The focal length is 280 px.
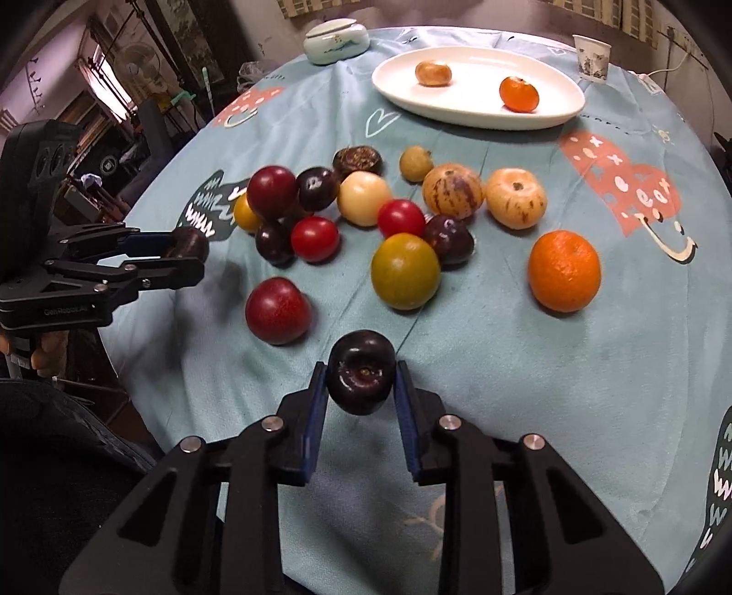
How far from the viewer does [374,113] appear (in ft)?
0.865

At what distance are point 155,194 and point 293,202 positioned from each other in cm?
34.6

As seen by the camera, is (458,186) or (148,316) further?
(148,316)

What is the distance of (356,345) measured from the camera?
0.370ft

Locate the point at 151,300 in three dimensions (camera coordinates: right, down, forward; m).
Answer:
(-0.212, 0.002, 0.226)

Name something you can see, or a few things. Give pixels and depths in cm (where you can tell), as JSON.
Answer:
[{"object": "white plate", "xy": [475, 110]}, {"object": "dark plum", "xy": [361, 370], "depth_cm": 11.0}]

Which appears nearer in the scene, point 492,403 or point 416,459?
point 416,459

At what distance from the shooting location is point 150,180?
1410mm

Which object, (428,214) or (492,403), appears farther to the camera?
(428,214)

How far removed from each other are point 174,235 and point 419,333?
0.171 metres

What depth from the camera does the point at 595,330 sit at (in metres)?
0.124

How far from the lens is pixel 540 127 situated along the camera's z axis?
0.590ft

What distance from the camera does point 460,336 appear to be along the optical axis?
5.80 inches

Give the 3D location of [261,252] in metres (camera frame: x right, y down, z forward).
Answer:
(-0.072, -0.033, 0.190)

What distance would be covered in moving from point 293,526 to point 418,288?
148 mm

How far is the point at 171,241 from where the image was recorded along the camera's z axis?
157 mm

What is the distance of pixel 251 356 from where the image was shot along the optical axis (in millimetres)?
170

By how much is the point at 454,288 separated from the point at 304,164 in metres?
0.191
